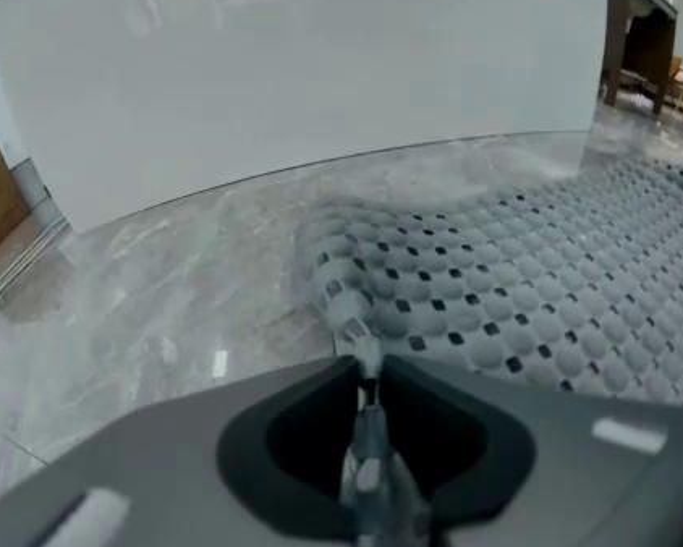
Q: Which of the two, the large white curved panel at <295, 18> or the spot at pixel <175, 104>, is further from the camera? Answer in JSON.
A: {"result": "spot at pixel <175, 104>"}
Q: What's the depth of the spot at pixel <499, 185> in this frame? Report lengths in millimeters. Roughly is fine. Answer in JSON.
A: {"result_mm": 254}
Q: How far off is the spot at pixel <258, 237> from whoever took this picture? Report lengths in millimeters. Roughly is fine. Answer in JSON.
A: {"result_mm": 265}
